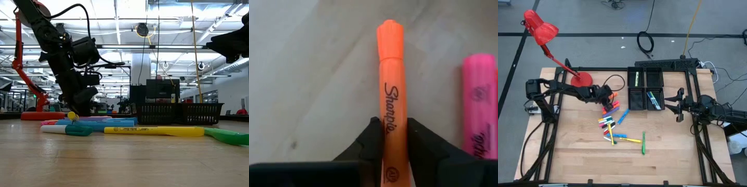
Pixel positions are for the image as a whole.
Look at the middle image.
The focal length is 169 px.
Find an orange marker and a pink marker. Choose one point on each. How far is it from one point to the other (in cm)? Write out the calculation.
Orange marker: at (390, 93), depth ≈ 9.3 cm
Pink marker: at (479, 104), depth ≈ 8.8 cm
Gap across the image ≈ 4.7 cm
Depth gap = 9.3 - 8.8 = 0.5 cm
Total distance = √(gap across the image² + depth gap²) = √(4.7² + 0.5²) = 4.7 cm
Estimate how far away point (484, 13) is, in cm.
10.8
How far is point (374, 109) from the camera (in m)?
0.105
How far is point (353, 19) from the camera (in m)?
0.115
